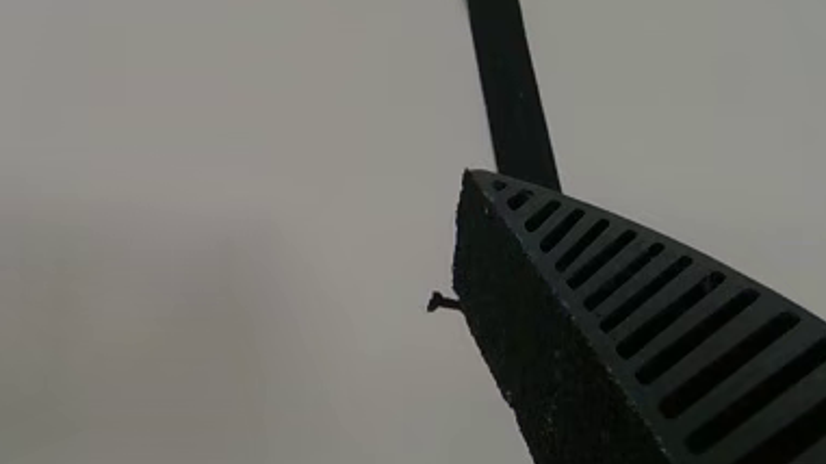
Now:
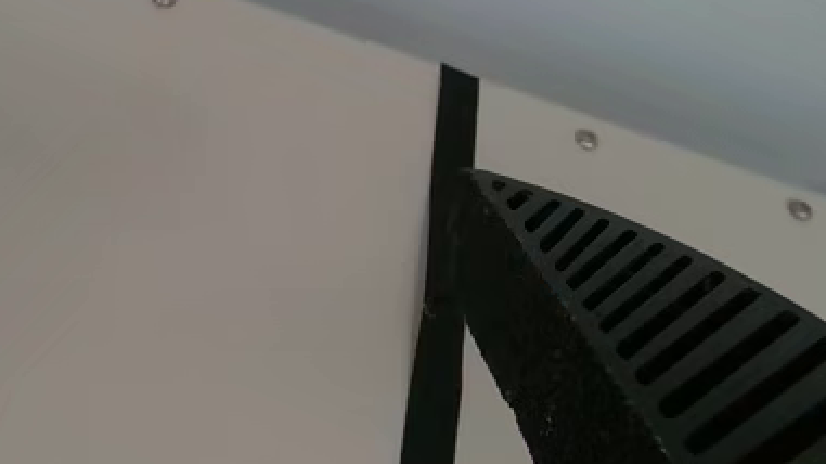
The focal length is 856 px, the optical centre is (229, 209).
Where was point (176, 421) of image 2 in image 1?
[256, 80]
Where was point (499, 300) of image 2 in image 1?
on the gripper
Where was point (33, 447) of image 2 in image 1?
[130, 121]
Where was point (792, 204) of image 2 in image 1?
out of view
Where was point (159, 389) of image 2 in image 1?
[233, 61]
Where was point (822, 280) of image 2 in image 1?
out of view
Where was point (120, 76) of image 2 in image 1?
out of view
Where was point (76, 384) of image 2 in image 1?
[156, 72]
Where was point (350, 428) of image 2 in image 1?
[421, 55]
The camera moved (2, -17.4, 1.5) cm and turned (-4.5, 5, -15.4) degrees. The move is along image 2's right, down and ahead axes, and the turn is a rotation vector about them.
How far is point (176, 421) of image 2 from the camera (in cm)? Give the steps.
Same point in image 1: (256, 80)
Lens distortion: small
With the camera's turn undone = (256, 80) rotated by (4.5, -5, 15.4) degrees = (225, 13)
Parallax in y = 13 - 421 = -408 px
Pixels from centre = 13 - 209 = -196 px
Depth = (focal length * move down - pixels from centre * move ahead) / parallax = (856 * (-17.4) - (-196) * 1.5) / (-408) = (-14894.4 - (-294)) / (-408) = -14600.4 / (-408) = 35.8 cm
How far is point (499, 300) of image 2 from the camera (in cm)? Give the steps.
Same point in image 1: it moves with the camera, so can't triangulate
Depth by eye: about 10.8 cm
